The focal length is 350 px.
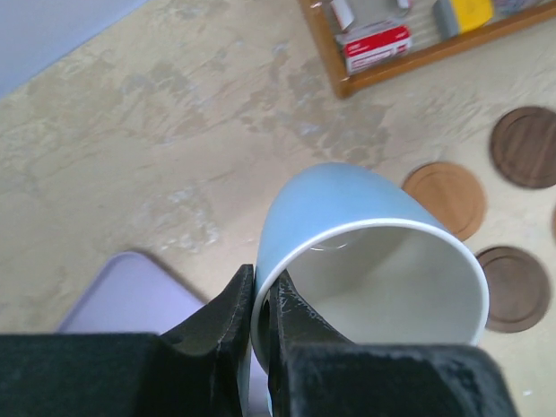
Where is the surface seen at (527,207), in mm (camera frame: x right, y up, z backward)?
(269, 1, -368)

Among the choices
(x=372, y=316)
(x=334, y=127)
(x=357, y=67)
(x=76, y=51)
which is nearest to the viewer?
(x=372, y=316)

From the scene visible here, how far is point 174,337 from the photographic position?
7.3cm

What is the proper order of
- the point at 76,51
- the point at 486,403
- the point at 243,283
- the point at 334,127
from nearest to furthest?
the point at 486,403 < the point at 243,283 < the point at 334,127 < the point at 76,51

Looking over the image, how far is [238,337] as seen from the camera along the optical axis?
0.239 feet

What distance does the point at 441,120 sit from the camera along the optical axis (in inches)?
15.07

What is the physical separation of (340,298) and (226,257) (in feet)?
0.75

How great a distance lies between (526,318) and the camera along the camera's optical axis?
35.5cm

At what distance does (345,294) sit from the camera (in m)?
0.18

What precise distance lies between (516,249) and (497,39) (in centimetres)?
23.3

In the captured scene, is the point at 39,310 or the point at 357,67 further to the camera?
the point at 39,310

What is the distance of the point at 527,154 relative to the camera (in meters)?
0.37

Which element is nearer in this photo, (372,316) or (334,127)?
(372,316)

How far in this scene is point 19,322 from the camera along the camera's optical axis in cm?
41.1

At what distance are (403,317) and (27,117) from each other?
1.580 ft

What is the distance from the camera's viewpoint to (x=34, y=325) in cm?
40.9

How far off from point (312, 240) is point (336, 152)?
0.30 meters

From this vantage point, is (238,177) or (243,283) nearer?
(243,283)

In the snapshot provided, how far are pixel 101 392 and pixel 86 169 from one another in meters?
0.45

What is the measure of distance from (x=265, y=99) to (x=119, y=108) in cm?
17.6

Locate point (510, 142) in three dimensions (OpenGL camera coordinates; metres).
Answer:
(0.251, 0.072, -0.370)

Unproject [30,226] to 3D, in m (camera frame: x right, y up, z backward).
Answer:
(-0.297, -0.022, -0.418)

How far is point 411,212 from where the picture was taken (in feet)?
0.36
